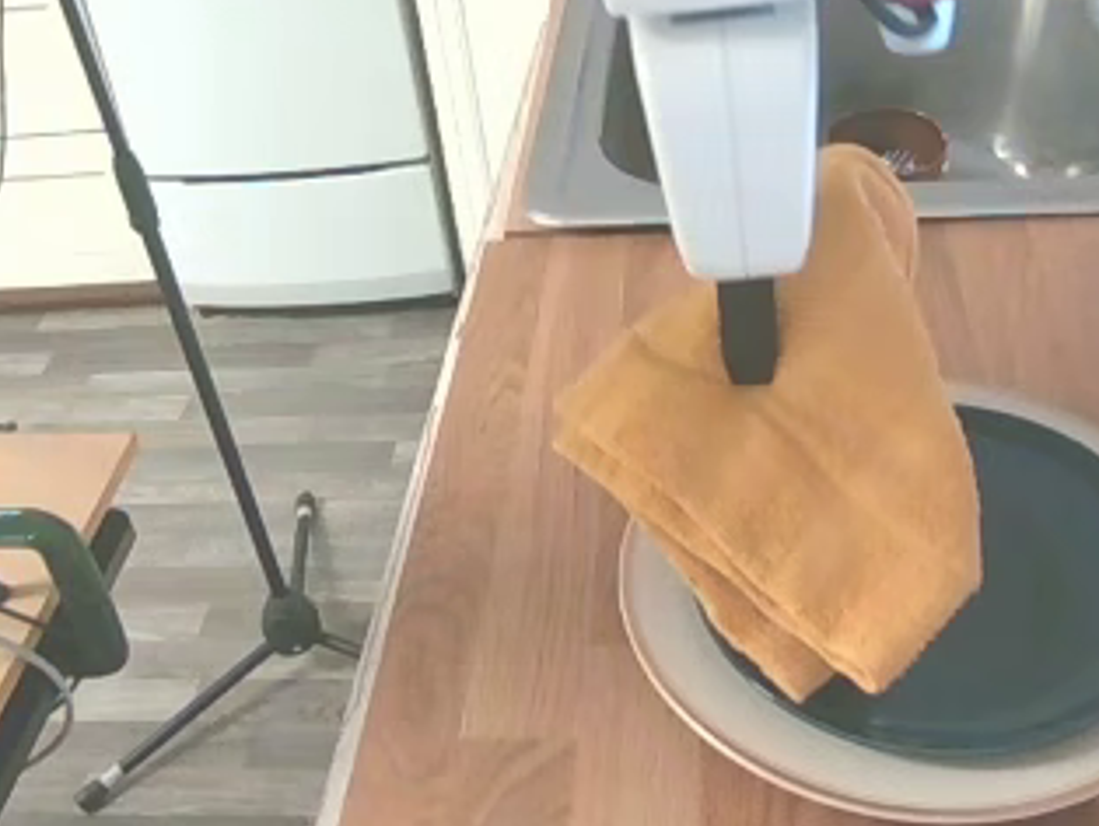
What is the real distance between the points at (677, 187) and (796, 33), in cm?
5.4
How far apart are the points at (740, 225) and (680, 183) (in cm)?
2.1
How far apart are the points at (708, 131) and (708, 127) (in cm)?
0.1
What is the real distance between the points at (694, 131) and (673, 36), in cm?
2.7
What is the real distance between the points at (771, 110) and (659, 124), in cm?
3.1
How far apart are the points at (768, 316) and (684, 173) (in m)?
0.136
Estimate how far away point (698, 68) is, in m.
0.375
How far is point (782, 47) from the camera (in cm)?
37.3
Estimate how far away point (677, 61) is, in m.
0.377
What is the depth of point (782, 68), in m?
0.373
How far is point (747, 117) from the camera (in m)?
0.375
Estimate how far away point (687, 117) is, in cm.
37.7
